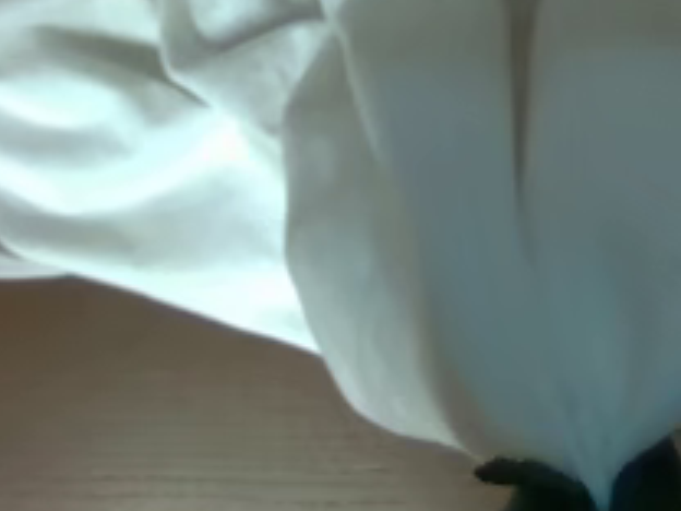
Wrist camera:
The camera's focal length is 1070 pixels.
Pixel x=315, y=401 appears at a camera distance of 43.7 centimetres.
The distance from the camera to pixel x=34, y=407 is 45.2 centimetres.
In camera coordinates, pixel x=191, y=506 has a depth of 44.7 centimetres.
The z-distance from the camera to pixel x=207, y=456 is 44.4 centimetres.
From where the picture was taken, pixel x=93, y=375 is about 44.8 centimetres away.
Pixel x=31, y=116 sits 41.3 centimetres from the camera.
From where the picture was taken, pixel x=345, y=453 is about 43.7 centimetres away.
